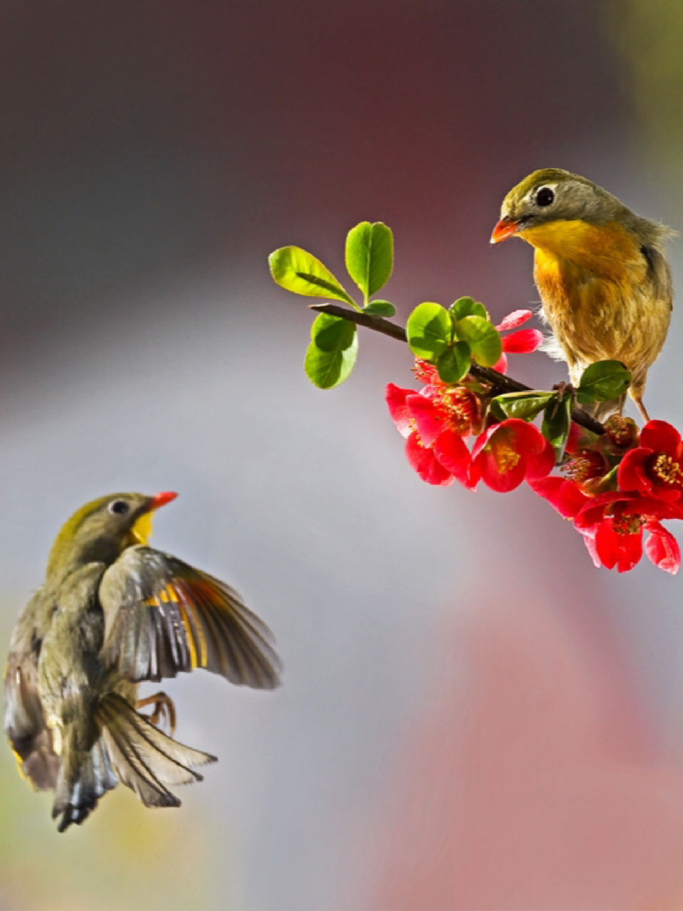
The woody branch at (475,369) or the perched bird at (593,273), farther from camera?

The perched bird.

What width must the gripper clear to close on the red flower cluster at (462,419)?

45 mm.

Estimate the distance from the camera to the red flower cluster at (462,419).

300 mm.

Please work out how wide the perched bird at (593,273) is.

49 mm.

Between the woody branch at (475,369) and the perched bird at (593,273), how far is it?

138 mm.

